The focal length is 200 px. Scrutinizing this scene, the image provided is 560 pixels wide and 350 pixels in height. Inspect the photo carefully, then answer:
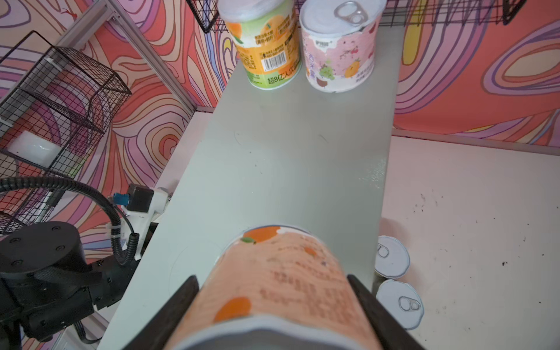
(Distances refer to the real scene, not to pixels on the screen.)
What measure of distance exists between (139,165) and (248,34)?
0.70m

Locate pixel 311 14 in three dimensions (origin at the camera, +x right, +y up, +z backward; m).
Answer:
(0.041, 0.144, -0.189)

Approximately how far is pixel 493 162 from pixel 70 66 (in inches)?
41.09

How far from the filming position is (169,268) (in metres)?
0.19

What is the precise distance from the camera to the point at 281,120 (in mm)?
226

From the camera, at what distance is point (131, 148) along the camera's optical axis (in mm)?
685

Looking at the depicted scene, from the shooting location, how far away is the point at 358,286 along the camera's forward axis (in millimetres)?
83

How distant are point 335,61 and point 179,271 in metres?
0.24

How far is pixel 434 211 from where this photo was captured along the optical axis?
1.481ft

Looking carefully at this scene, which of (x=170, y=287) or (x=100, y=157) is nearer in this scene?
(x=170, y=287)

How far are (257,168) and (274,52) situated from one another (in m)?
0.12

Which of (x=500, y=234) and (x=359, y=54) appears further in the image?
(x=500, y=234)

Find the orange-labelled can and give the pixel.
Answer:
(281, 273)

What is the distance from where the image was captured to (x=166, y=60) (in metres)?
0.69

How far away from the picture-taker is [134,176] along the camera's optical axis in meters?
0.72

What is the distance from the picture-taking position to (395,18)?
0.24 metres

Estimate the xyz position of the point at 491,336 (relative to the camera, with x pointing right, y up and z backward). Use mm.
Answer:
(400, -271, -351)

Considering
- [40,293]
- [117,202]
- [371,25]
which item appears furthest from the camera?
[117,202]
